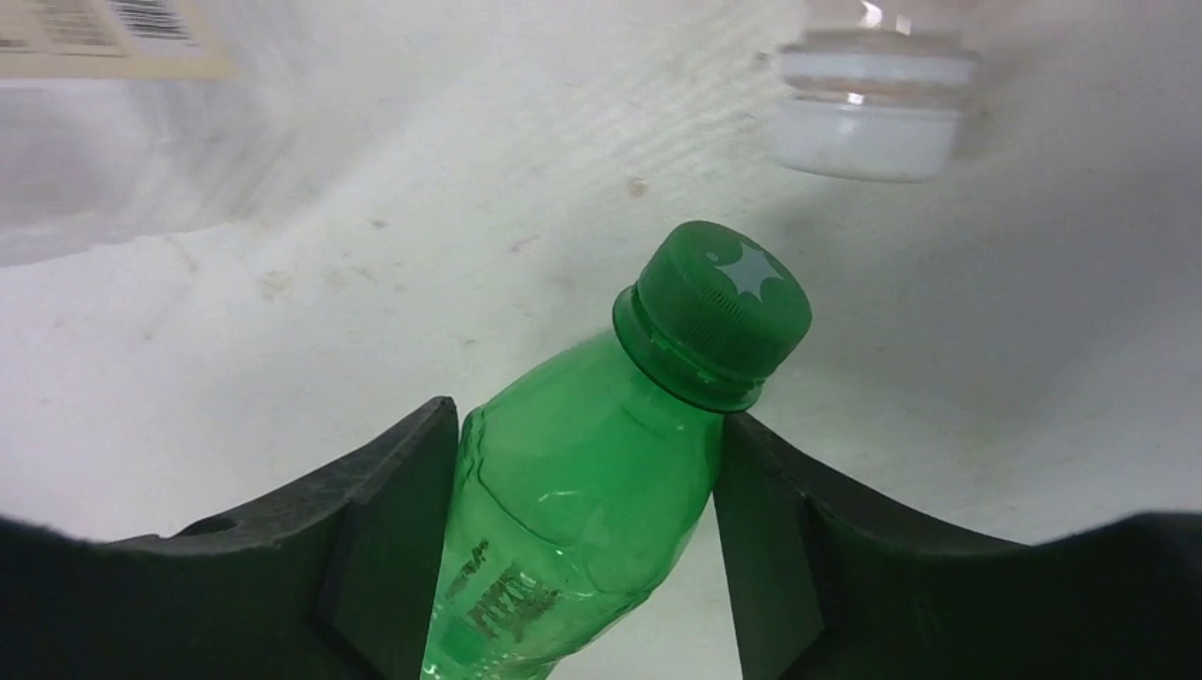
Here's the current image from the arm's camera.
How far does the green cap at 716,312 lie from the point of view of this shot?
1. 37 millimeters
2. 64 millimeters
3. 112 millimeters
3.
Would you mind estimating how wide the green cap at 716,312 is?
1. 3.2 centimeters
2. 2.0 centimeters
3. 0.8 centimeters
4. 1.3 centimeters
1.
